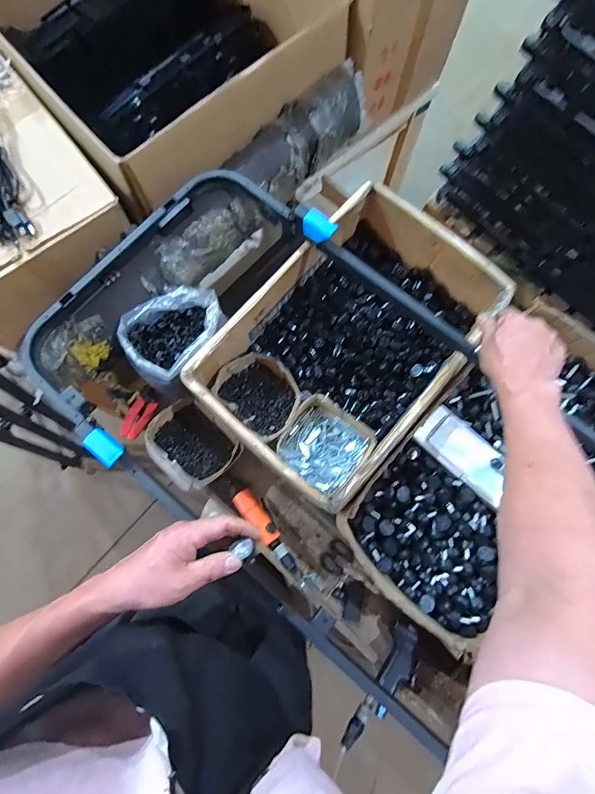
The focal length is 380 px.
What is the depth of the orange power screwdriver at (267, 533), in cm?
76.4
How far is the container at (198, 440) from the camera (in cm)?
76.3
